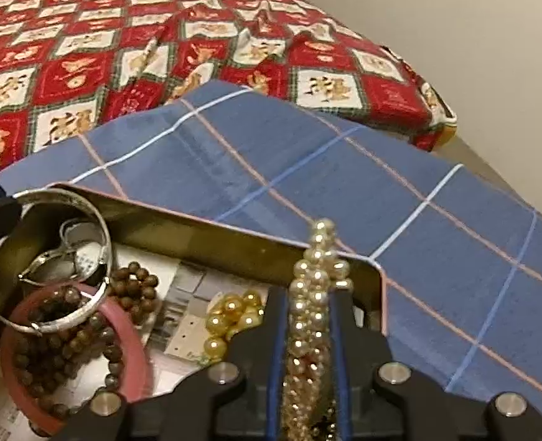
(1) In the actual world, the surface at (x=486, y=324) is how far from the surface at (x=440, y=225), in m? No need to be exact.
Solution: 0.09 m
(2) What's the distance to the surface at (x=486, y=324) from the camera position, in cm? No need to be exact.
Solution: 22 cm
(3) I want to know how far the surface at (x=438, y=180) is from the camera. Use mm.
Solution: 311 mm
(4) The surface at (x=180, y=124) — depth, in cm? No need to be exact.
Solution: 30 cm
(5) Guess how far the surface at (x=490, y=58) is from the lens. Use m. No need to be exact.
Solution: 1.13 m
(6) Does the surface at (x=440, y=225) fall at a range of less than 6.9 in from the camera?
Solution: nope
